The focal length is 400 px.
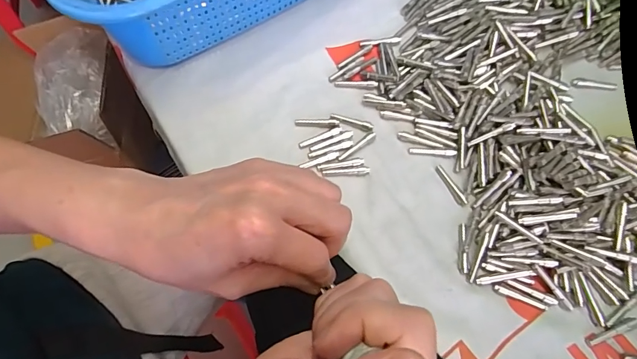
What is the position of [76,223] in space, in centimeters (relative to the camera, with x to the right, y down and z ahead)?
(-11.4, 2.1, 19.0)

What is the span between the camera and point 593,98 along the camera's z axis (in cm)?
26.9

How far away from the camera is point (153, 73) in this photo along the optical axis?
292 mm

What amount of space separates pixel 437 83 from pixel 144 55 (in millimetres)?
198

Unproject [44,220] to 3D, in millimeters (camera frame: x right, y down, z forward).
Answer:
(-132, 20, 194)

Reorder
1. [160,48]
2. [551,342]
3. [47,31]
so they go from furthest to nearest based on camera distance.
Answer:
[47,31]
[160,48]
[551,342]

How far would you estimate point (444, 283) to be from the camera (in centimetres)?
22.7

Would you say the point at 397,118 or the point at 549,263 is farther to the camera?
the point at 397,118

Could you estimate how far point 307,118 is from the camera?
271 millimetres

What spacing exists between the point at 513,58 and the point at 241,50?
19.0cm

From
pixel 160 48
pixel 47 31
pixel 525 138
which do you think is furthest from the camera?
pixel 47 31

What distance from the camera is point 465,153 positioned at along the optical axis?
25.4 centimetres

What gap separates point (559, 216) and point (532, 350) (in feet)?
0.240

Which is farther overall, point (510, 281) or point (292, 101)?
point (292, 101)

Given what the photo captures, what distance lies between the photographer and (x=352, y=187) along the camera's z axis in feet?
0.828

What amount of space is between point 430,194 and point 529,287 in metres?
0.074

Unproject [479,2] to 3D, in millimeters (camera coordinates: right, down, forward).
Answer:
(119, -131, 299)

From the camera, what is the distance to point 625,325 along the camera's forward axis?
0.213 metres

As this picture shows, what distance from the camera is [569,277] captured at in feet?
0.727

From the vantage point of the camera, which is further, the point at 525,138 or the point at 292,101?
the point at 292,101

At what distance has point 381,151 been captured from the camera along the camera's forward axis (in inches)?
10.25

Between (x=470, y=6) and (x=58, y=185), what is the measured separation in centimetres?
29.2

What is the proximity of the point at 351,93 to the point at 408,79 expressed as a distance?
0.129ft
